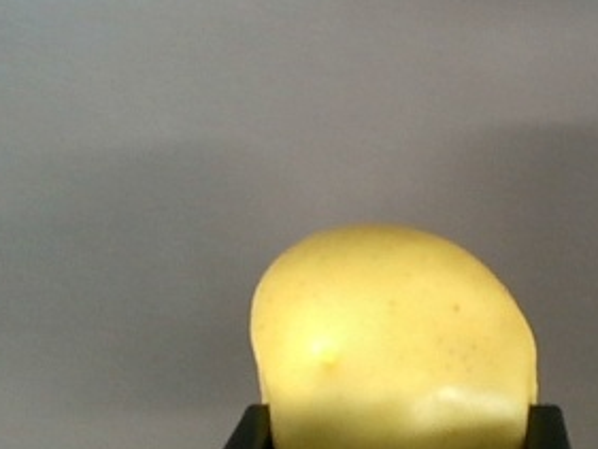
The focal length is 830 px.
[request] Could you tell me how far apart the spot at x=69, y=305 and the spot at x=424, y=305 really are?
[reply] around 7.0 in
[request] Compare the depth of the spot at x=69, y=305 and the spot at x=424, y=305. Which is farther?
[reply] the spot at x=69, y=305
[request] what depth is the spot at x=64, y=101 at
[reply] around 10.4 in
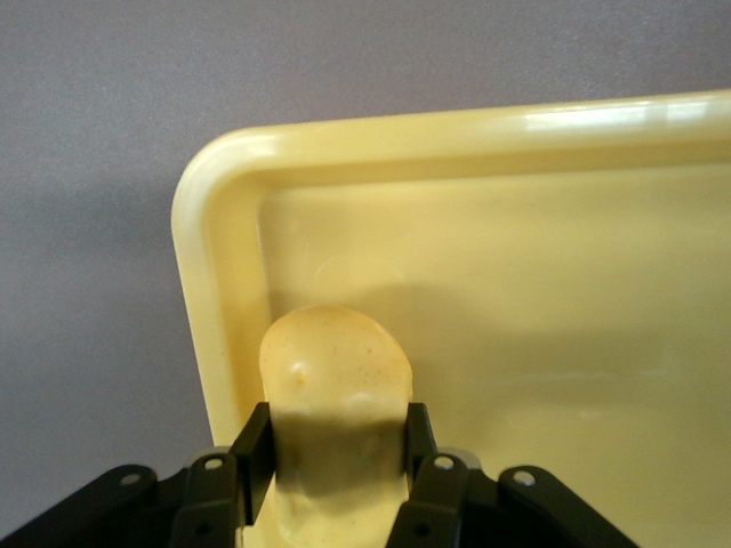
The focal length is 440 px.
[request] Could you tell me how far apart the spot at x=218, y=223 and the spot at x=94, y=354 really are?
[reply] around 3.9 in
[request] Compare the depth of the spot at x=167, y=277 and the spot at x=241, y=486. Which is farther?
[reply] the spot at x=167, y=277
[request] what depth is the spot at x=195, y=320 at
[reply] around 7.1 in
